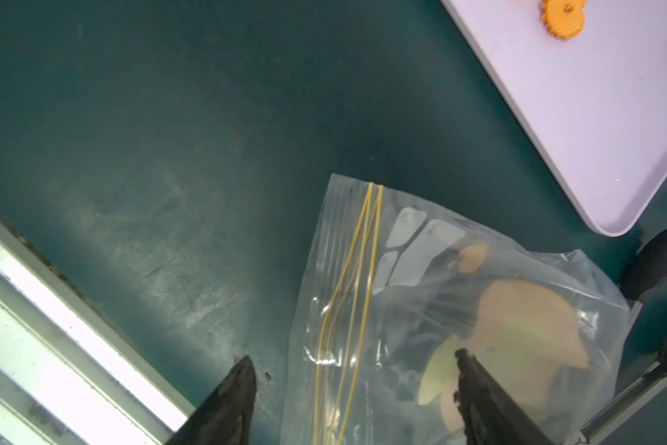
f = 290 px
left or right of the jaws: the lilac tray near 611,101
right
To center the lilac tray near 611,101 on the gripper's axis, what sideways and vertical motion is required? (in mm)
236 millimetres right; 54 millimetres up
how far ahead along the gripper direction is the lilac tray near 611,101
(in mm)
222 millimetres
